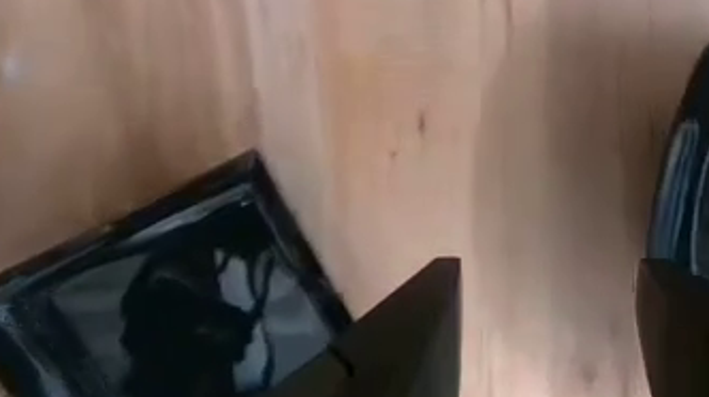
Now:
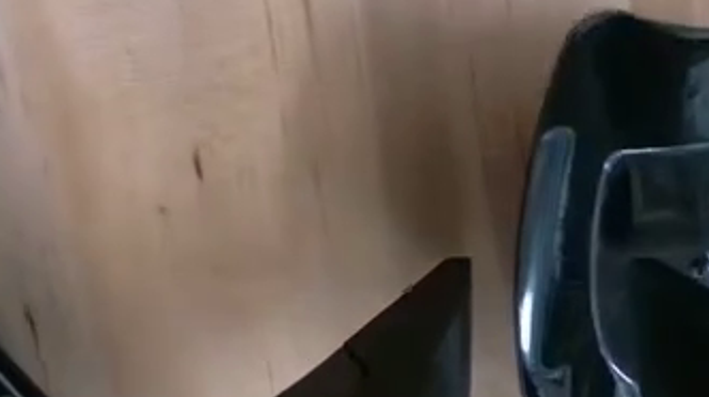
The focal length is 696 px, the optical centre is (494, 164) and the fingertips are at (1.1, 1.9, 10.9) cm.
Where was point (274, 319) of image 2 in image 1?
[460, 237]
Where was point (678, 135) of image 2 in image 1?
out of view
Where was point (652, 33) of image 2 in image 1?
out of view
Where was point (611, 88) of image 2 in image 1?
out of view
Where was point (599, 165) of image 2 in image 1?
[708, 144]
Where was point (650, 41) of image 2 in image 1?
out of view
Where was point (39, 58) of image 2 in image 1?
[328, 42]
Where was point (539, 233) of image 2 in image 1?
[670, 184]
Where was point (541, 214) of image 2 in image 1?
[673, 178]
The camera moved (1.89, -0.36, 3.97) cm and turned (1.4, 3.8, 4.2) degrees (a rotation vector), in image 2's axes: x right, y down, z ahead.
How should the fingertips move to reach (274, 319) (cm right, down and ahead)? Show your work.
Same point in image 1: (460, 237)
Lens distortion: small
Corrected for the turn = (460, 237) rotated by (-1.4, -3.8, -4.2) degrees = (420, 259)
Disparity in x = 420 - 274 = 146 px
Pixels from centre = 420 - 494 = -74 px
Depth = (focal length * move right - pixels from centre * move ahead) / disparity = (696 * 1.89 - (-74) * 3.97) / 146 = (1315.44 - (-293.78)) / 146 = 1609.22 / 146 = 11.0 cm
Right of the camera = (x - centre x) * depth / focal length = (274 - 494) * 11.0 / 696 = -3.5 cm
Down from the camera = (y - centre y) * depth / focal length = (319 - 164) * 11.0 / 696 = 2.4 cm
Offset = (right, down, depth) - fingertips = (-3.5, 2.4, 11.0) - (1.1, 1.9, 10.9) = (-4.6, 0.5, 0.1) cm
Between the fingers? maybe
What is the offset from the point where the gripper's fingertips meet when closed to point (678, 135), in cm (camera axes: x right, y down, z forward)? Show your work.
Same point in image 1: out of view, so can't triangulate
Estimated depth ≈ 9.6 cm
Right of the camera = (x - centre x) * depth / focal length = (678 - 494) * 9.6 / 696 = 2.5 cm
Down from the camera = (y - centre y) * depth / focal length = (135 - 164) * 9.6 / 696 = -0.4 cm
Offset = (right, down, depth) - fingertips = (2.5, -0.4, 9.6) - (1.1, 1.9, 10.9) = (1.4, -2.3, -1.3) cm
Between the fingers? no
